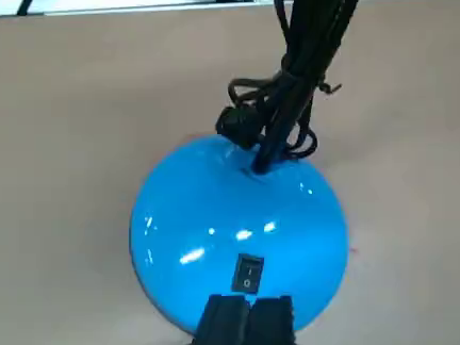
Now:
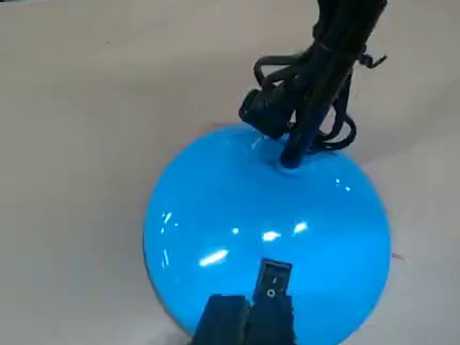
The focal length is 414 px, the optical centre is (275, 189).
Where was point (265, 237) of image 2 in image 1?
[239, 236]
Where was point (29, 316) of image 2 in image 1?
[27, 312]
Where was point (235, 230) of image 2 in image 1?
[212, 230]
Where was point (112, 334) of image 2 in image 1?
[104, 325]
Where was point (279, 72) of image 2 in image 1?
[251, 93]
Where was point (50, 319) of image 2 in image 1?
[47, 314]
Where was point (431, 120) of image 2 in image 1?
[382, 131]
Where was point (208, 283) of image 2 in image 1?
[189, 277]
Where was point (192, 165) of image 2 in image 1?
[172, 173]
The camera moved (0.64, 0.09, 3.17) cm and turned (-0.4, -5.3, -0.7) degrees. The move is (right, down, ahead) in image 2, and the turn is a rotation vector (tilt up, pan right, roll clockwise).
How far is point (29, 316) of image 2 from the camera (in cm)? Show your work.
In image 1: (27, 312)
Lens distortion: small
With the camera's turn undone = (27, 312) rotated by (0.4, 5.3, 0.7) degrees = (75, 300)
Disparity in x = 75 - 29 = 46 px
Pixels from centre = 75 - 275 = -200 px
Depth = (focal length * move right - pixels from centre * move ahead) / disparity = (414 * 0.64 - (-200) * 3.17) / 46 = (264.96 - (-634)) / 46 = 898.96 / 46 = 19.5 cm
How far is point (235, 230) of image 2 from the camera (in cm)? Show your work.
In image 1: (212, 230)
Lens distortion: small
With the camera's turn undone = (212, 230) rotated by (0.4, 5.3, 0.7) degrees = (250, 226)
Disparity in x = 250 - 235 = 15 px
Pixels from centre = 250 - 275 = -25 px
Depth = (focal length * move right - pixels from centre * move ahead) / disparity = (414 * 0.64 - (-25) * 3.17) / 15 = (264.96 - (-79.25)) / 15 = 344.21 / 15 = 22.9 cm
